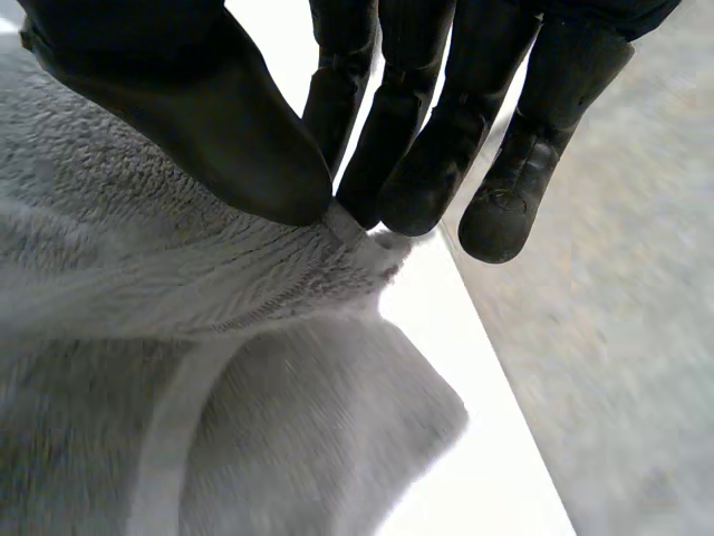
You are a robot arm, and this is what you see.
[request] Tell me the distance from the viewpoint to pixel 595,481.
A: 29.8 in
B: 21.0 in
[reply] B: 21.0 in
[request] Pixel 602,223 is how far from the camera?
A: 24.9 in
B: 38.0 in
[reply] A: 24.9 in
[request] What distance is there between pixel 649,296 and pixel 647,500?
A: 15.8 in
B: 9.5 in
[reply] B: 9.5 in
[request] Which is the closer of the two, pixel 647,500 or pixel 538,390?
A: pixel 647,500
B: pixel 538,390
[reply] A: pixel 647,500
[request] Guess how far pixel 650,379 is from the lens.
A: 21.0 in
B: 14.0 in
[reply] A: 21.0 in
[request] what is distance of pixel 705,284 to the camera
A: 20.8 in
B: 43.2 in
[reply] A: 20.8 in
